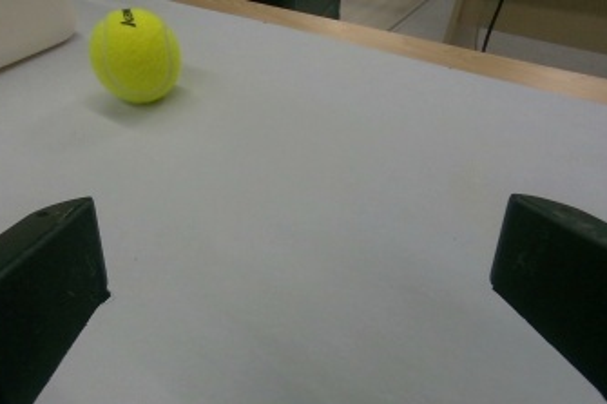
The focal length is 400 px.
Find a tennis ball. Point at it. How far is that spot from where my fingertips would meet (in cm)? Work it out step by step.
Where the fingertips would meet: pixel (300, 240), depth ~ 11.2 cm
Tennis ball: pixel (133, 44), depth ~ 27.0 cm
Ahead = object depth - fingertip depth = 27.0 - 11.2 = 15.8 cm
Right of the fingertips ~ -10.3 cm
Down from the fingertips ~ -12.5 cm
Total distance = sqrt(ahead**2 + right**2 + down**2) = sqrt(15.8**2 + (-10.3)**2 + (-12.5)**2) = 22.6 cm
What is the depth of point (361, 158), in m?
0.265
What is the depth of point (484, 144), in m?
0.274
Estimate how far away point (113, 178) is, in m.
0.254
